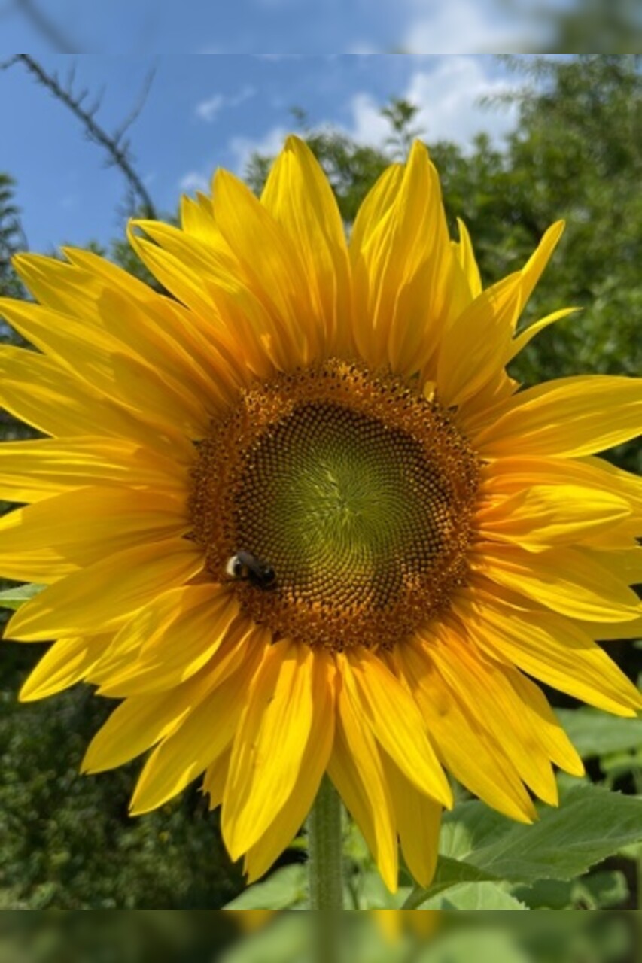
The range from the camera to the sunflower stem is twenty-three inches.
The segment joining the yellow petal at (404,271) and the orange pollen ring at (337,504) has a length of four inches.
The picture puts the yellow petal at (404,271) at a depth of twenty-four inches.
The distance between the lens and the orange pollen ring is twenty-five inches.
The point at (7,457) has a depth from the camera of twenty-two inches.
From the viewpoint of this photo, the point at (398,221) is twenty-four inches away.
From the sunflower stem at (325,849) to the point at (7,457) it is seven inches.
